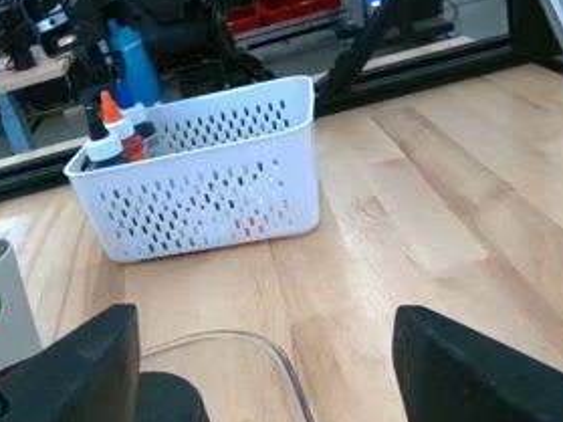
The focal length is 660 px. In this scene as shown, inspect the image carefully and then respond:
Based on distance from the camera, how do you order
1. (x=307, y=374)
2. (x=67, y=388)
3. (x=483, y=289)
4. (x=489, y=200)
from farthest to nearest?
(x=489, y=200) > (x=483, y=289) > (x=307, y=374) > (x=67, y=388)

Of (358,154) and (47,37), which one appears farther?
(358,154)

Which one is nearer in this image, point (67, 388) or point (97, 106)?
point (67, 388)

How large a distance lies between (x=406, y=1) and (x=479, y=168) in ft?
0.865

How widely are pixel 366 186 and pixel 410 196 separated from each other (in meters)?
0.046

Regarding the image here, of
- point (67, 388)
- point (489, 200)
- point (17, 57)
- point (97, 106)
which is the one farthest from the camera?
point (17, 57)

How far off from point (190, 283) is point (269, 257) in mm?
62

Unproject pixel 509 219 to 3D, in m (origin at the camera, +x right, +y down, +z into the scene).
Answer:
(0.156, 0.006, 0.470)

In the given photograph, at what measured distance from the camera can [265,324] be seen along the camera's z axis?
0.413 metres

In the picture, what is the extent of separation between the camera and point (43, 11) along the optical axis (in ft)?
1.863

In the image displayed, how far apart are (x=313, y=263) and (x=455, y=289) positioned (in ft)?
0.341

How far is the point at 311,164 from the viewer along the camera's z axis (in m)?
0.480

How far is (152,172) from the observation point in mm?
487

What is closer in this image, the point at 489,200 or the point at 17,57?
the point at 489,200

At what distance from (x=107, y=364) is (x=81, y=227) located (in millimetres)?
560

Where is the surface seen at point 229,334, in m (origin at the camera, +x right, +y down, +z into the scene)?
(-0.034, 0.078, 0.412)

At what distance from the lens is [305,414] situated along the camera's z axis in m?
0.334

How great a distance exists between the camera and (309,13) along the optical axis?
488.9 centimetres

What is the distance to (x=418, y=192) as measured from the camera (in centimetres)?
53.5

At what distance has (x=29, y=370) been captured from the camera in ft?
0.252

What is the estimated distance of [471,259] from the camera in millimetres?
432

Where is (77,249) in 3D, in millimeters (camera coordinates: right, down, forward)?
(-185, 35, 576)

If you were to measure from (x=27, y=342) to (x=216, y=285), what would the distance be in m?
0.136
